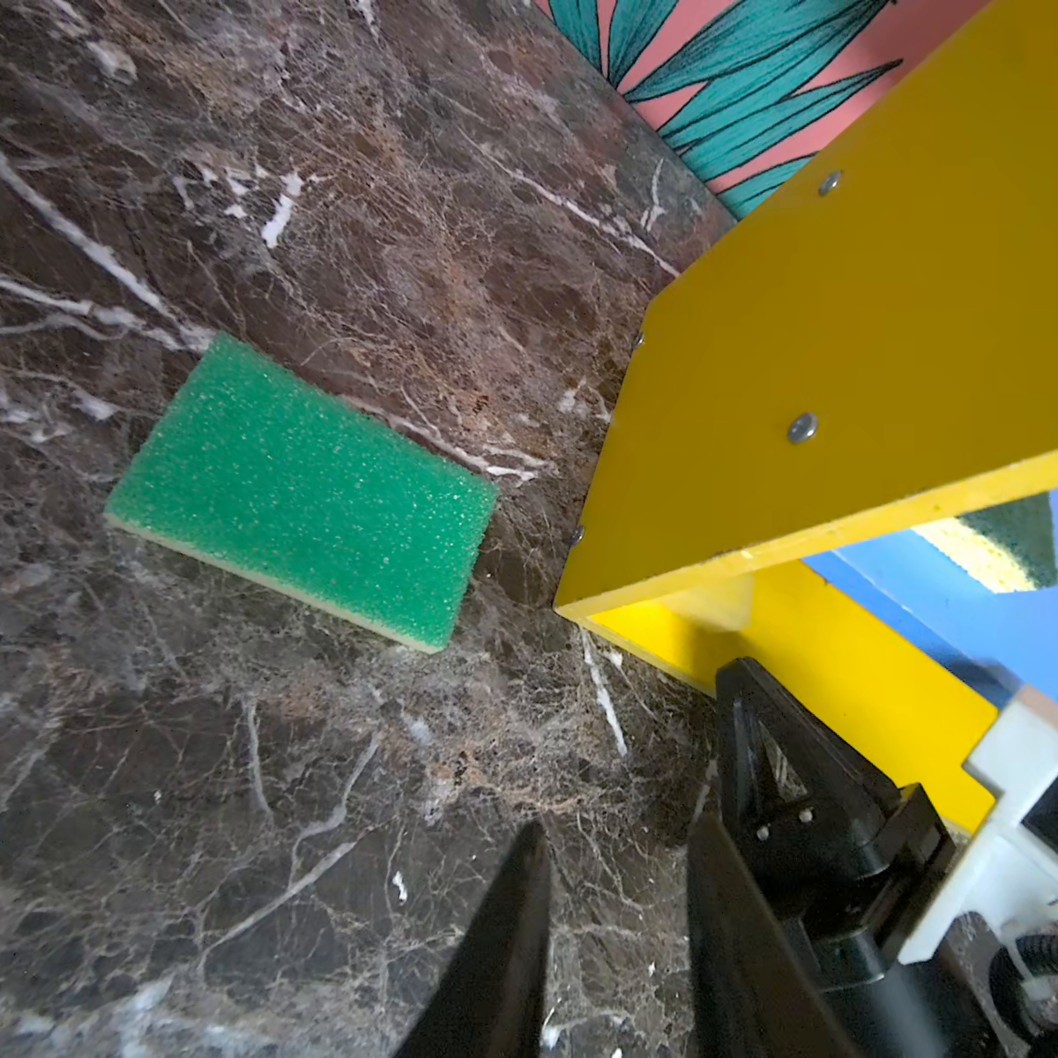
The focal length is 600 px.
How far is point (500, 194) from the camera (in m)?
0.331
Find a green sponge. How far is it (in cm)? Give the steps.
Pixel: (270, 482)
Opposite edges: (271, 586), (348, 407)
Size in the image = √((348 − 271)² + (586 − 407)²) = 195 px
True size ≈ 6.7 cm
Depth = focal length × true size / size in the image = 600 × 6.7 / 195 = 20.6 cm
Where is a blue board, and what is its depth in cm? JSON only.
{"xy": [1010, 641], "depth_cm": 23.2}
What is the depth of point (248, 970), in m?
0.185
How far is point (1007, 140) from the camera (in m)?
0.179
